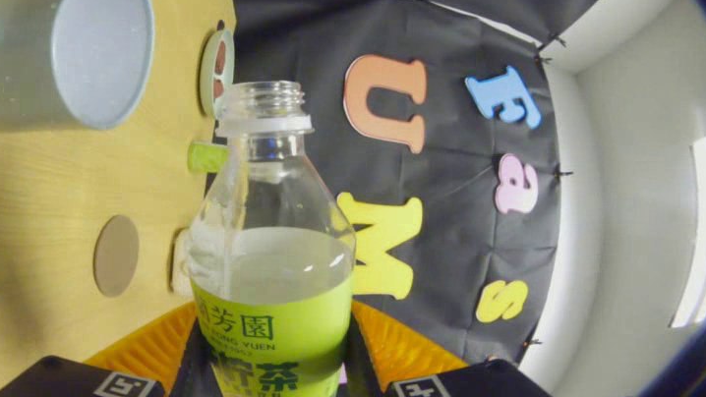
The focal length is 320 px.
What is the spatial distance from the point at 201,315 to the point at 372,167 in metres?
0.79

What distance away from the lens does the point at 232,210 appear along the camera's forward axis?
91mm

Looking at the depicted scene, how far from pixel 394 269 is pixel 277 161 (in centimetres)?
84.1

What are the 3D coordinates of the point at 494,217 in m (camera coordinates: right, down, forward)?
(0.481, 0.080, 0.989)

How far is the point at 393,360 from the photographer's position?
0.09 m

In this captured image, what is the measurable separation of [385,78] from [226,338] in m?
0.91

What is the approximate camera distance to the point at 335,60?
802 millimetres

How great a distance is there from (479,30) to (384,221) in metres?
0.92

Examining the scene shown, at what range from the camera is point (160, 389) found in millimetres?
59

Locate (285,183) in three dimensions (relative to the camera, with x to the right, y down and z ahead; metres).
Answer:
(-0.020, -0.005, 0.095)

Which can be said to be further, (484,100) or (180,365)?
(484,100)

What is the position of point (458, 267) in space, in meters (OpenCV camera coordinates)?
(0.343, 0.250, 0.944)

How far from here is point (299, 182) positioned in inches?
3.84

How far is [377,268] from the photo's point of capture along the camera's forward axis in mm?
868

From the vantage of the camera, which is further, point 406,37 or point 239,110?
point 406,37

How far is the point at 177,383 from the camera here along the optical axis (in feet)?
0.22

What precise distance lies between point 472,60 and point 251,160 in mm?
1159

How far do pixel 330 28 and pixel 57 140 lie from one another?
2.763ft

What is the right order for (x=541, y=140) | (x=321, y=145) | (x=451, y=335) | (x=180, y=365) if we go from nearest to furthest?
(x=180, y=365) → (x=321, y=145) → (x=451, y=335) → (x=541, y=140)

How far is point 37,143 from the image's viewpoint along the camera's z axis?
0.13 m

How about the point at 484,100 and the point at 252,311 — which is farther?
the point at 484,100

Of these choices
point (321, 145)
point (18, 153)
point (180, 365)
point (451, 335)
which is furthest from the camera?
point (451, 335)

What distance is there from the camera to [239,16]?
71.9cm
